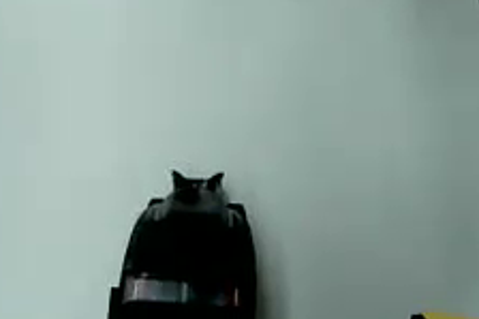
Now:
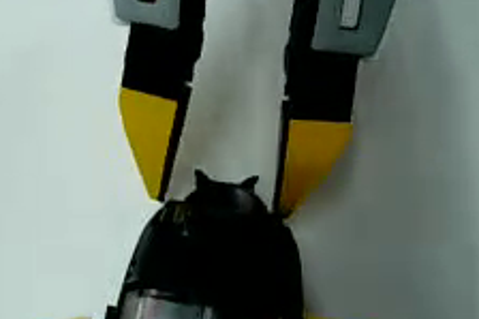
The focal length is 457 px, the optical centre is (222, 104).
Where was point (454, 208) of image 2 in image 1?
[401, 172]
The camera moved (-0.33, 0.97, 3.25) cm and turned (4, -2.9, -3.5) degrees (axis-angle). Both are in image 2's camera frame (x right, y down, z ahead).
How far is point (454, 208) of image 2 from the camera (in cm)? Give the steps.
Match in image 1: (401, 172)
Lens distortion: too large to triangulate
Depth by eye ~ 18.5 cm
